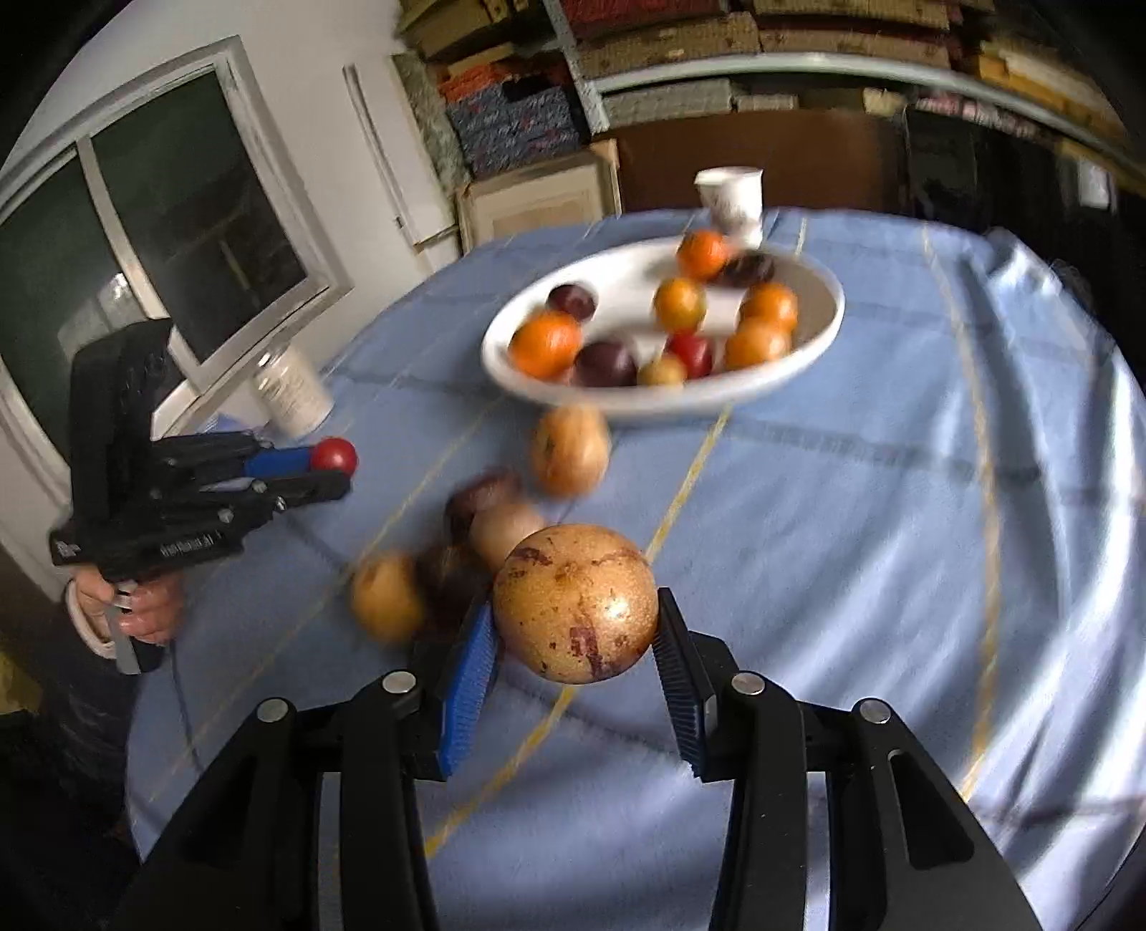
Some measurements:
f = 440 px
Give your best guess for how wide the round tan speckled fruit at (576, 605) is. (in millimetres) Just about 42 mm.
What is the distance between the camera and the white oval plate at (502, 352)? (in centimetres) Somewhere near 29.6 cm.
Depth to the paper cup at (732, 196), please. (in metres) The depth is 0.365 m.
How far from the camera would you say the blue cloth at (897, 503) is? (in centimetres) Around 16.5 cm.
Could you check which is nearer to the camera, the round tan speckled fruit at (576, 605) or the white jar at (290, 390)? The round tan speckled fruit is the nearer one.
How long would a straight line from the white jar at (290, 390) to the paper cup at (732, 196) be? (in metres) About 0.487 m, straight-line.
